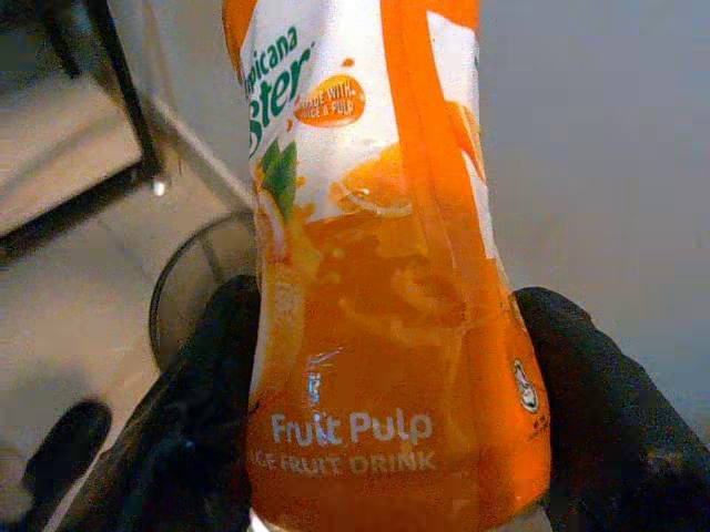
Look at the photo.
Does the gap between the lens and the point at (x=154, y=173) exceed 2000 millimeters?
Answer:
No
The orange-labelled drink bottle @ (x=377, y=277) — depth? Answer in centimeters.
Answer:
6.3 centimeters from the camera.
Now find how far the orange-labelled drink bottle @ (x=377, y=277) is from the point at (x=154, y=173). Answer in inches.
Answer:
Estimated: 31.8 inches.
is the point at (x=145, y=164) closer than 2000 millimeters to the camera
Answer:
Yes
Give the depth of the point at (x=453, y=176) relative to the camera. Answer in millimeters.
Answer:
Depth: 68 millimeters.
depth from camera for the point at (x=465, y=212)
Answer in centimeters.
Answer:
Approximately 6.8 centimeters.
